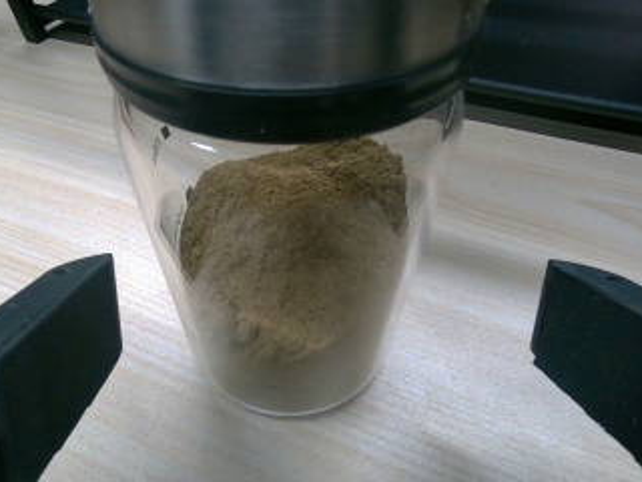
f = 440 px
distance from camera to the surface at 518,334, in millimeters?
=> Looking through the camera, the surface at 518,334 is about 144 mm away.
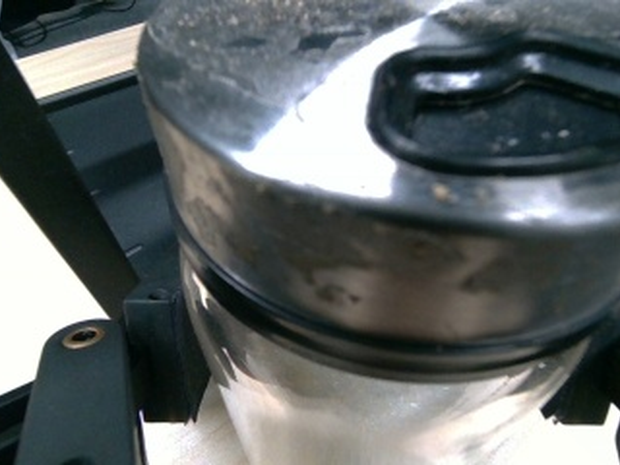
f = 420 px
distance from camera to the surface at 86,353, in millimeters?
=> Looking through the camera, the surface at 86,353 is about 63 mm away.
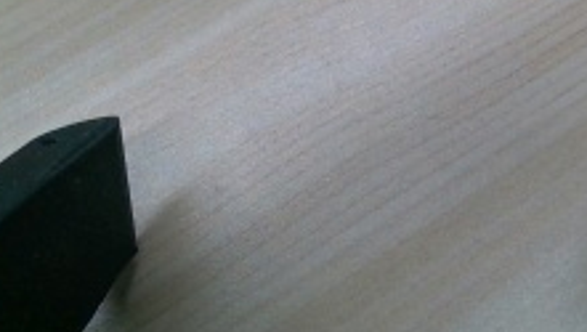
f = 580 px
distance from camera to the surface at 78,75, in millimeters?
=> Looking through the camera, the surface at 78,75 is about 152 mm away.
